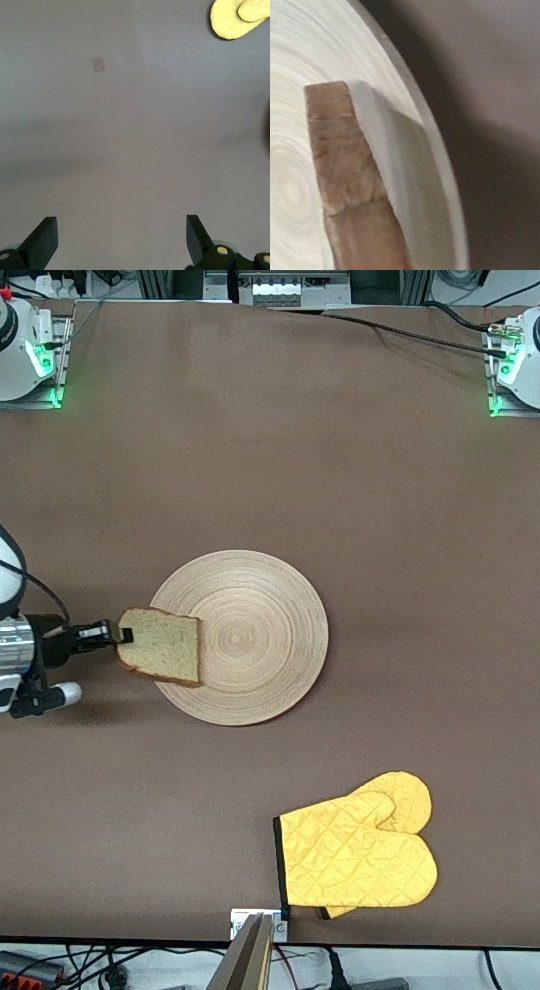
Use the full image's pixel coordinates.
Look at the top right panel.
[request] which is deeper the surface at (x=412, y=96) or the surface at (x=469, y=218)
[reply] surface at (x=469, y=218)
[request] What distance is the surface at (x=300, y=222) from the camera at? Report lengths in m. Roughly is fine.
[reply] 0.33
[request] camera distance: the surface at (x=462, y=193) less than the surface at (x=446, y=243)? Write 1 for yes and 0 for no.
[reply] 0
[request] Distance of the surface at (x=288, y=22) from the lens? Report lengths in m. Roughly is fine.
[reply] 0.28
[request] Looking at this photo, what's the depth of the surface at (x=433, y=32)? Report lengths in m. Roughly is fine.
[reply] 0.25
[request] how far the surface at (x=412, y=96) from the surface at (x=462, y=193)
Report lengths in m. Roughly is fine.
[reply] 0.07
